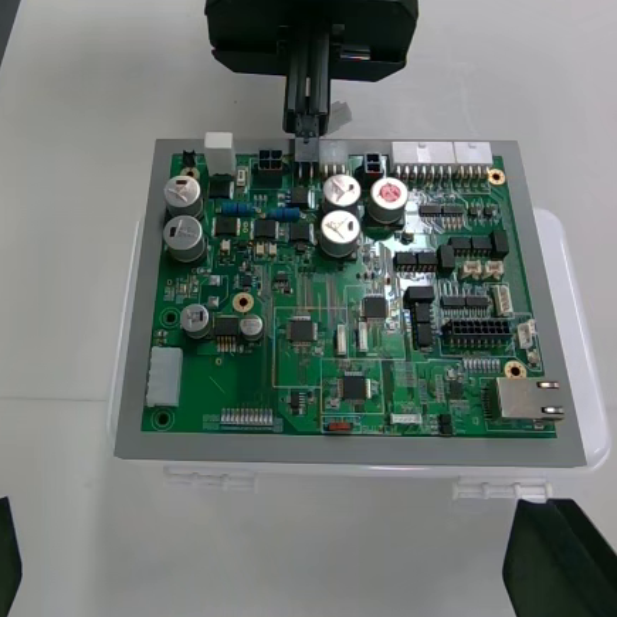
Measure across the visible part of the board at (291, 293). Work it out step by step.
Physical size ≈ 17.1 cm
Edge pixels: (156, 292), (529, 296)
Size in pixels = √((529 - 156)² + (296 - 292)²) = 373 px
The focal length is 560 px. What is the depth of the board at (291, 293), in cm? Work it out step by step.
Depth = focal length × physical size / size in pixels = 560 × 17.1 / 373 = 25.7 cm
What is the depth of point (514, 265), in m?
0.259
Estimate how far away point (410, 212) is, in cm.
27.4
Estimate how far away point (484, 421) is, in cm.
23.1
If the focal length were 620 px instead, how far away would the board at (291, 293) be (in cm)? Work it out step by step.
Depth = focal length × physical size / size in pixels = 620 × 17.1 / 373 = 28.4 cm
